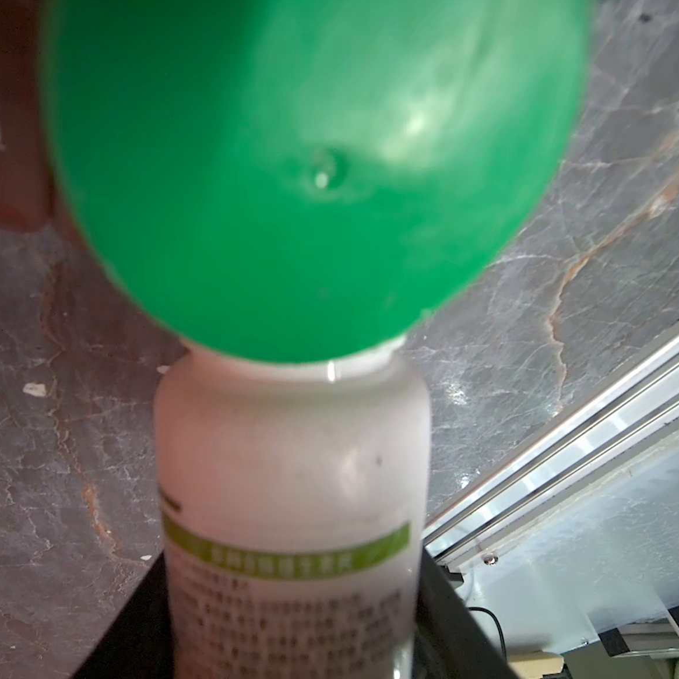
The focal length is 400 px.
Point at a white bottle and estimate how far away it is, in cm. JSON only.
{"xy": [293, 451], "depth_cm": 5.4}
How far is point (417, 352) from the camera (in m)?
0.144
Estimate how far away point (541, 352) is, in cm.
15.2
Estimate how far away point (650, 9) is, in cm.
8.3
